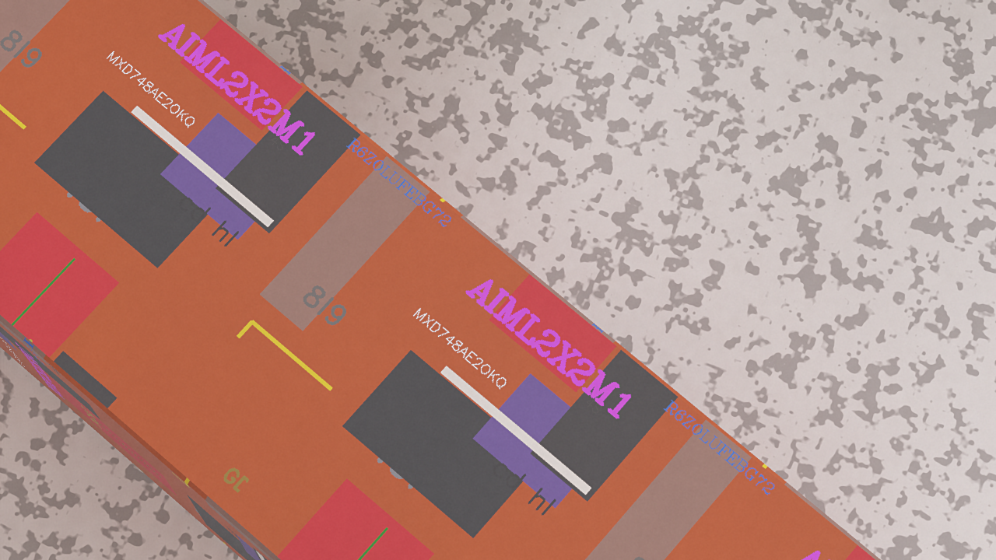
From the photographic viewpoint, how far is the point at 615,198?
1.826ft

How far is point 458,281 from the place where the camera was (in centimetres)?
48.4

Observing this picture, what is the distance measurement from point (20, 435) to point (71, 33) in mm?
93

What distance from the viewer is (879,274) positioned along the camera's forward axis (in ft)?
1.809

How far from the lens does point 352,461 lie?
475mm

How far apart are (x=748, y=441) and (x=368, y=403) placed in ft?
0.327

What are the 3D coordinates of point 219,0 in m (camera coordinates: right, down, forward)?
(-0.061, -0.061, 0.570)

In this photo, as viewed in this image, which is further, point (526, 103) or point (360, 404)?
point (526, 103)

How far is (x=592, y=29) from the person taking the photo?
1.861 ft

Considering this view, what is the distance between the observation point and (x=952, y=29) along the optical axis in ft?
1.858

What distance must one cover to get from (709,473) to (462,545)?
0.153 feet

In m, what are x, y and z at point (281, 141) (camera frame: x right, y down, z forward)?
(-0.041, -0.026, 0.492)

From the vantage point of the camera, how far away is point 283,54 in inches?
22.30

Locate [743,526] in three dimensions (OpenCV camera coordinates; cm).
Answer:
(4.4, 4.5, 47.1)

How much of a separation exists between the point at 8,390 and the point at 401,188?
11.0 centimetres

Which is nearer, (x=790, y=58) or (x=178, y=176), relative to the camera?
(x=178, y=176)

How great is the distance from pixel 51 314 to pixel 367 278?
0.059m

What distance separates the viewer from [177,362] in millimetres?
481

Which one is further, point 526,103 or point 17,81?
point 526,103

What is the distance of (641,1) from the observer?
569 millimetres

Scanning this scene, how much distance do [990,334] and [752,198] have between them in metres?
0.058
